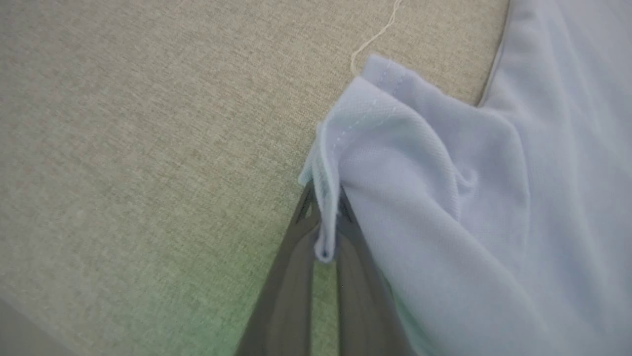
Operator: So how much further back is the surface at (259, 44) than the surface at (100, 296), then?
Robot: That's about 3.1 centimetres.
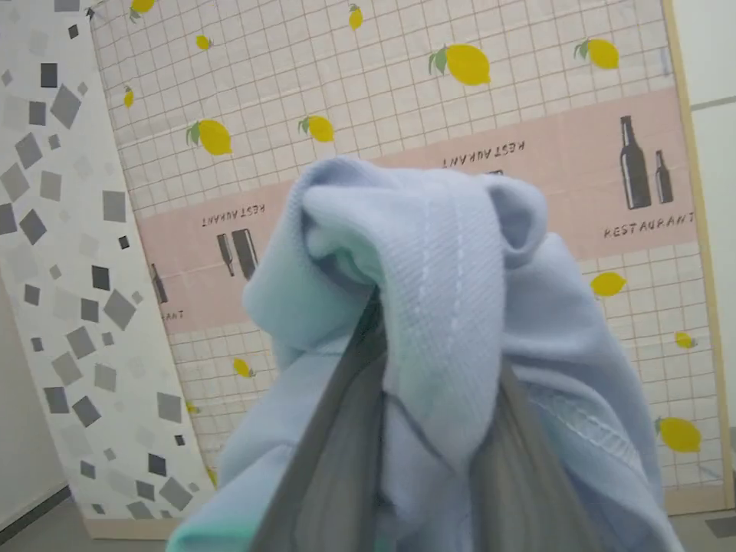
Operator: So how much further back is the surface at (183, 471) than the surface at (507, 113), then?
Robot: That's about 35.7 centimetres.
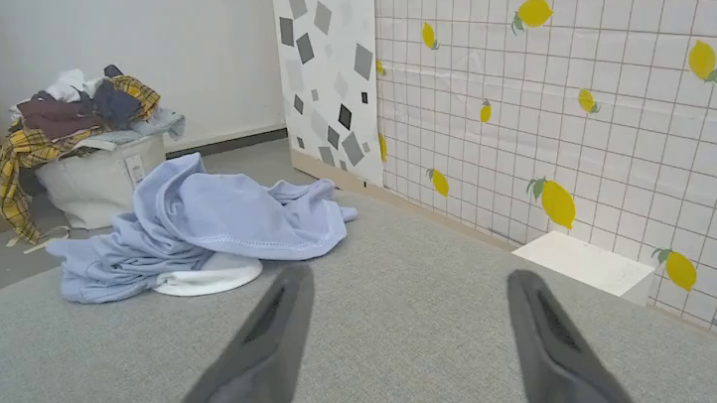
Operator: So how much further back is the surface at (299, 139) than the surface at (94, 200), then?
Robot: That's about 27.6 centimetres.
